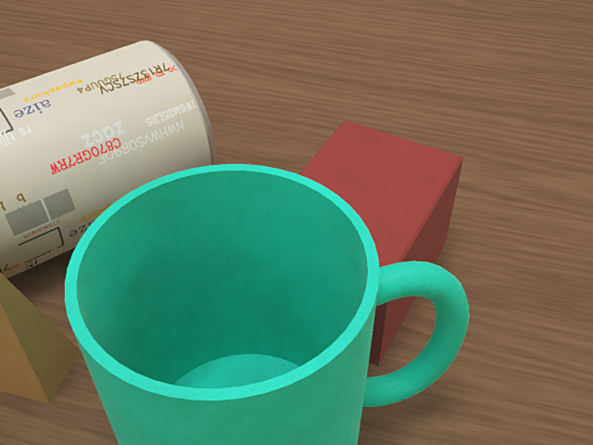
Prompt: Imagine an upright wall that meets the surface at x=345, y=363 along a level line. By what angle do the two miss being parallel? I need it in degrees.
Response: Around 0°

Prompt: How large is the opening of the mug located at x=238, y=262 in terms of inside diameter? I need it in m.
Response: Around 0.074 m

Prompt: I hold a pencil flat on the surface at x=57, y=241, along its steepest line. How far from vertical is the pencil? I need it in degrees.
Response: Around 17°

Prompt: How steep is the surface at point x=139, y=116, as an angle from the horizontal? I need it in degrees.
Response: Around 43°

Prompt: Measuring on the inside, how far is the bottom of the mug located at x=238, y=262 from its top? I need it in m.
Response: Around 0.093 m

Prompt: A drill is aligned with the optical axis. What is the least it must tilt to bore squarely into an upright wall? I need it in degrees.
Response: Around 44°

